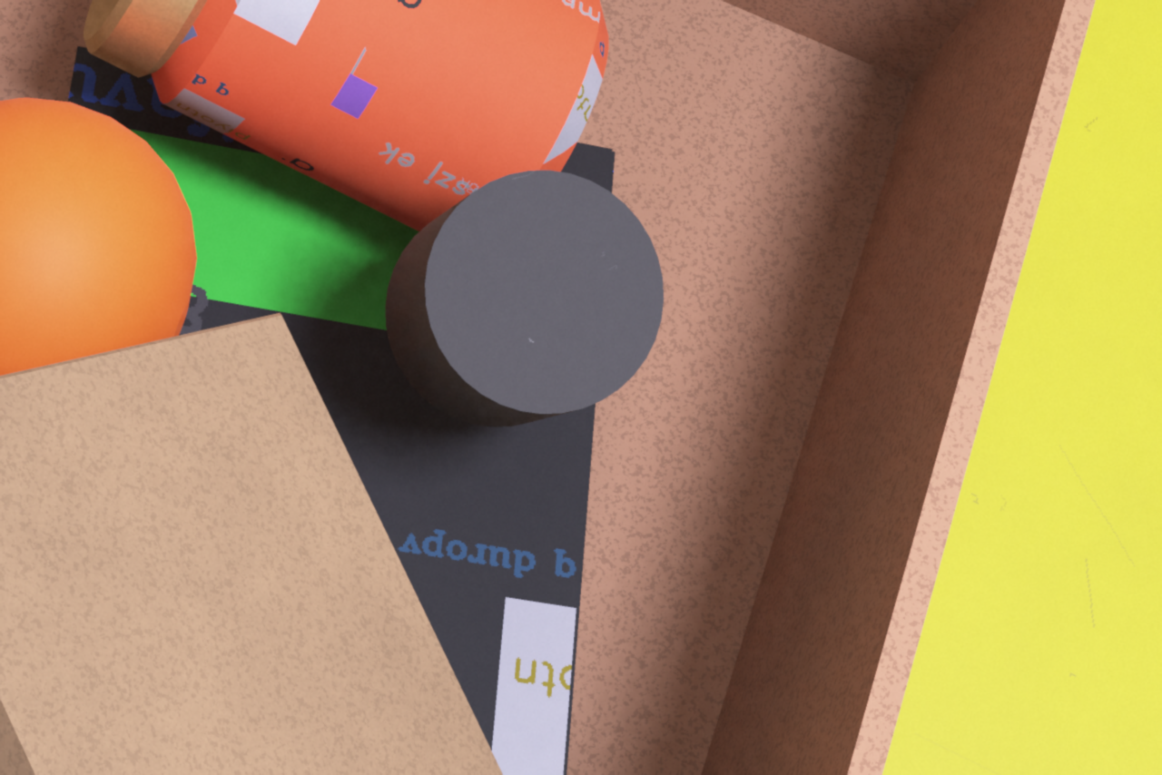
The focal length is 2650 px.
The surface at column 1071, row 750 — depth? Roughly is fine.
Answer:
61 cm
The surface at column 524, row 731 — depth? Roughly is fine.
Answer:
56 cm
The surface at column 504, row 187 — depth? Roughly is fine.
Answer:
51 cm
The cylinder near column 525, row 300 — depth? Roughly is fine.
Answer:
51 cm
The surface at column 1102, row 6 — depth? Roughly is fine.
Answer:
69 cm
